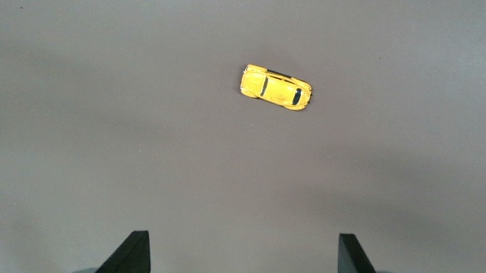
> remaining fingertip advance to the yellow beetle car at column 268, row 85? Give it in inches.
12.4
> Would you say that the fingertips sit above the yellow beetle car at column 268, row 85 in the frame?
no
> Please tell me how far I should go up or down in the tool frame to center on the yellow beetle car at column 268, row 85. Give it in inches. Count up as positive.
3.1
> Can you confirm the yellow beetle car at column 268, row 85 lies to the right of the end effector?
yes
